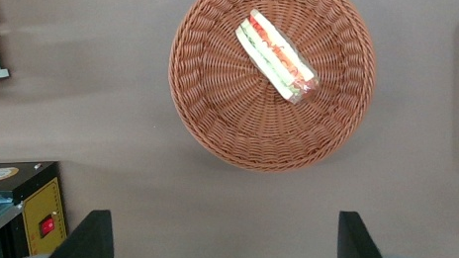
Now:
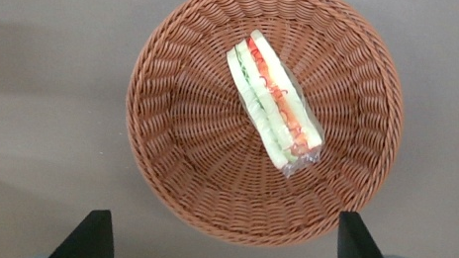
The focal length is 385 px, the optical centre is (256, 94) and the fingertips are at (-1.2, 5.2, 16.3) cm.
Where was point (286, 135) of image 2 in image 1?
[288, 75]
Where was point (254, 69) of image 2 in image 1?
[257, 37]
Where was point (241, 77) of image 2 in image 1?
[249, 45]
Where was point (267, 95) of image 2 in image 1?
[270, 52]
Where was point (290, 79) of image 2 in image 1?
[285, 39]
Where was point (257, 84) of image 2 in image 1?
[261, 47]
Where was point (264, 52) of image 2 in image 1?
[262, 24]
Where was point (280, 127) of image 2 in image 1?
[283, 71]
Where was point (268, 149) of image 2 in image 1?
[277, 87]
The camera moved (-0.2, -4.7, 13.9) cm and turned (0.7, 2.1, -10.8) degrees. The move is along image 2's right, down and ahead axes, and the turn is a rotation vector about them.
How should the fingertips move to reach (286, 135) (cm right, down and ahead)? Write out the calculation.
Match in image 1: (288, 75)
Lens distortion: small
Corrected for the turn = (288, 75) rotated by (-0.7, -2.1, 10.8) degrees = (276, 85)
Disparity in y = 85 - 135 = -50 px
Pixels from centre = 85 - 94 = -9 px
Depth = (focal length · move down - pixels from centre · move ahead) / disparity = (385 · (-4.7) - (-9) · 13.9) / (-50) = (-1809.5 - (-125.1)) / (-50) = -1684.4 / (-50) = 33.7 cm
Right of the camera = (x - centre x) · depth / focal length = (286 - 256) · 33.7 / 385 = 2.6 cm
Down from the camera = (y - centre y) · depth / focal length = (135 - 94) · 33.7 / 385 = 3.6 cm
Offset = (right, down, depth) - fingertips = (2.6, 3.6, 33.7) - (-1.2, 5.2, 16.3) = (3.8, -1.6, 17.4) cm
Between the fingers? no
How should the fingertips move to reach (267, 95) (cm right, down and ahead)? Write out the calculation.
Match in image 1: (270, 52)
Lens distortion: small
Corrected for the turn = (270, 52) rotated by (-0.7, -2.1, 10.8) degrees = (263, 59)
Disparity in y = 59 - 95 = -36 px
Pixels from centre = 59 - 94 = -35 px
Depth = (focal length · move down - pixels from centre · move ahead) / disparity = (385 · (-4.7) - (-35) · 13.9) / (-36) = (-1809.5 - (-486.5)) / (-36) = -1323 / (-36) = 36.8 cm
Right of the camera = (x - centre x) · depth / focal length = (267 - 256) · 36.8 / 385 = 1.1 cm
Down from the camera = (y - centre y) · depth / focal length = (95 - 94) · 36.8 / 385 = 0.1 cm
Offset = (right, down, depth) - fingertips = (1.1, 0.1, 36.8) - (-1.2, 5.2, 16.3) = (2.3, -5.1, 20.5) cm
Between the fingers? no
